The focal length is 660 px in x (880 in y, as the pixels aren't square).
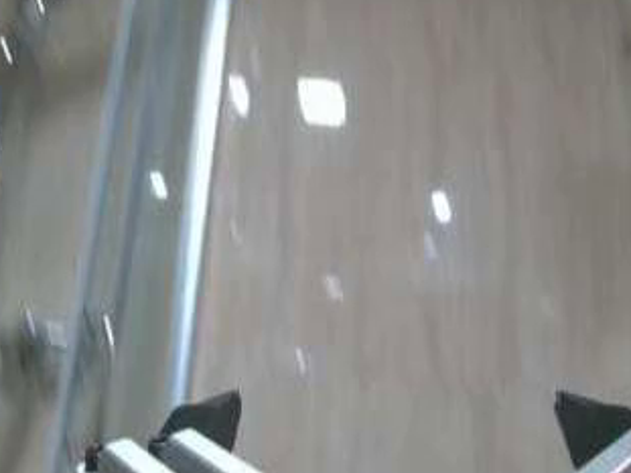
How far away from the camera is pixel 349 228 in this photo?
60.62 inches

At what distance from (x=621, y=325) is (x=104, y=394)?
3.603 ft

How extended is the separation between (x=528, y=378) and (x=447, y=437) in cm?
20.8

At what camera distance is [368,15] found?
1668 mm

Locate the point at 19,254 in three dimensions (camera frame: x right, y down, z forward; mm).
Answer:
(-666, 27, 1543)

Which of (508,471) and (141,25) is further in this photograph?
(508,471)

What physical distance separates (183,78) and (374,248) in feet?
1.679

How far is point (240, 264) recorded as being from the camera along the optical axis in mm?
1525

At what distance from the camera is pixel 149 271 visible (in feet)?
4.153

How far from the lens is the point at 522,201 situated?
60.60 inches

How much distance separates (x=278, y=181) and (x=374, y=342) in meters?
0.364

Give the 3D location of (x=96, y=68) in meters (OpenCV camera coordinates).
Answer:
(-0.528, -0.310, 1.628)

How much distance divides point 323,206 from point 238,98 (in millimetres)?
295

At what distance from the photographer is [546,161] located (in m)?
1.562

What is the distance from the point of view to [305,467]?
4.623 ft

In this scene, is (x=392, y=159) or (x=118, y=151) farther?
(x=392, y=159)

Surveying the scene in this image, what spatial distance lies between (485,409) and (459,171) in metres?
0.423

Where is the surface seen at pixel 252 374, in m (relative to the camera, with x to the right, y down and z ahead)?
(-0.133, 0.221, 1.461)

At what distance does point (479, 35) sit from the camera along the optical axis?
164.5 centimetres

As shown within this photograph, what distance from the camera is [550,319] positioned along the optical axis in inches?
57.79

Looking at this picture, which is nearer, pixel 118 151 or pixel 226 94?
pixel 118 151
